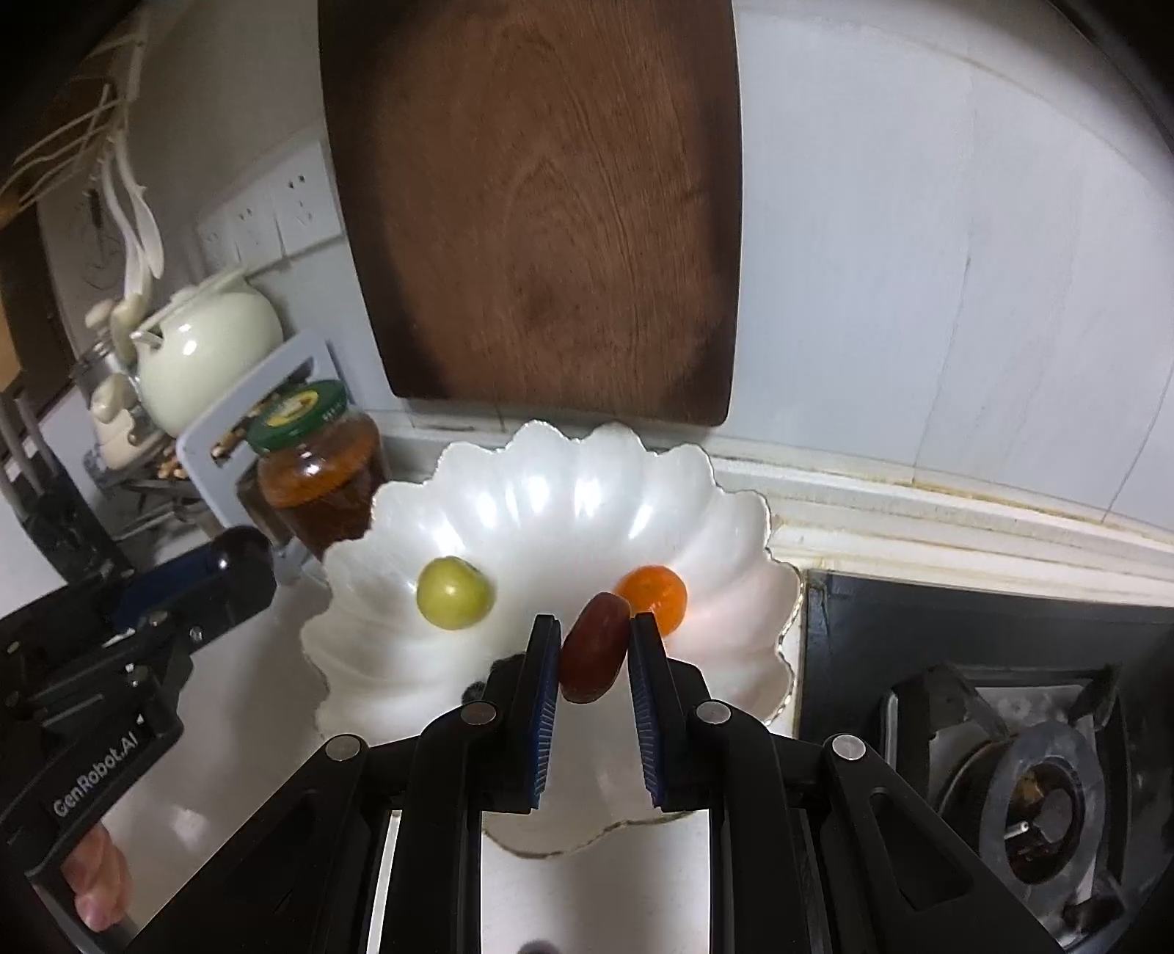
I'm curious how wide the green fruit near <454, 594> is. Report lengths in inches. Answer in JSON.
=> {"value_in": 2}
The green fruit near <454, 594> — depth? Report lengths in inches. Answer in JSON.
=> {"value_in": 10}
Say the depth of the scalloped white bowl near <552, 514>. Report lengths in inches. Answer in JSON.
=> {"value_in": 13}
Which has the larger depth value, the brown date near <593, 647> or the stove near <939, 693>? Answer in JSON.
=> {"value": "stove"}
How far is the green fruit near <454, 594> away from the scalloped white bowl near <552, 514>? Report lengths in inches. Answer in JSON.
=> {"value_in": 4}
